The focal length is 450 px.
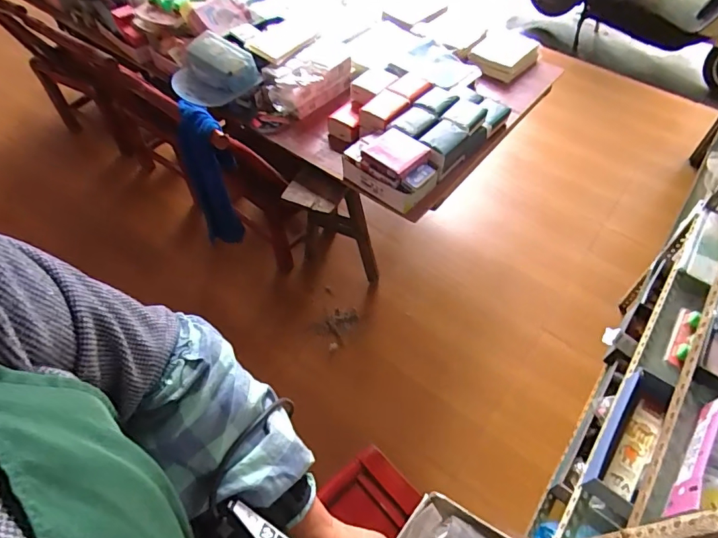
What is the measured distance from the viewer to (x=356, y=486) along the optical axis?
931 millimetres

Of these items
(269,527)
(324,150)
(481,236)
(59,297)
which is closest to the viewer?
(59,297)

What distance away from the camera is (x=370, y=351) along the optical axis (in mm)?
1483

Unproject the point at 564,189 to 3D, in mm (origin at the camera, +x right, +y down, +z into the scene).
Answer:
(860, -331, 1866)

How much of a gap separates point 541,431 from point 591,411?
0.812 feet

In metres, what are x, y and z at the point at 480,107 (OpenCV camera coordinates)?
(0.339, -0.450, 1.248)

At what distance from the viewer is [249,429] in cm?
39.9

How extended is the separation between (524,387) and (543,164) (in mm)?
999

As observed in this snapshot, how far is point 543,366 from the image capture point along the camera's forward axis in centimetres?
141.1

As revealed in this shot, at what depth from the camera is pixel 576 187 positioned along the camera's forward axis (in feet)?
6.212

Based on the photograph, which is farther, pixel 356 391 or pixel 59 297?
pixel 356 391

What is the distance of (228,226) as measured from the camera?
4.235ft

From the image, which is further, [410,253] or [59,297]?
[410,253]

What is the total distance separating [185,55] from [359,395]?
1069 millimetres

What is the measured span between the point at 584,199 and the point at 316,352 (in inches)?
50.19

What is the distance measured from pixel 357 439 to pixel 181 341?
987 mm

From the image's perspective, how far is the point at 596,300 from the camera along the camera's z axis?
153.4 cm

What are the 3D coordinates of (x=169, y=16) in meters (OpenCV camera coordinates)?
(-0.528, -0.705, 1.278)

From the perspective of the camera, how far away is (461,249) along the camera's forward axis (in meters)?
1.714

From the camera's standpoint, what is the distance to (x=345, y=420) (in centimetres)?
129.7

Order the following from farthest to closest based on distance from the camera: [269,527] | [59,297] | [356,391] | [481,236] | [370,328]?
[481,236]
[370,328]
[356,391]
[269,527]
[59,297]

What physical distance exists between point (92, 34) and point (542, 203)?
5.597ft

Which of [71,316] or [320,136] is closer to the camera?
[71,316]
